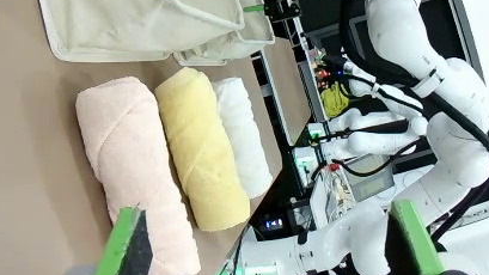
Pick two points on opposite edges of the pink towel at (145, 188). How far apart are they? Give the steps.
Physical size ≈ 6.9 cm
Opposite edges: (107, 199), (174, 180)
Size in pixels = sqrt((174 - 107)^2 + (199 - 180)^2) = 70 px
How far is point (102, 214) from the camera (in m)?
0.39
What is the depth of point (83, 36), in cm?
39.3
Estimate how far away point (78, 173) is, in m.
0.38
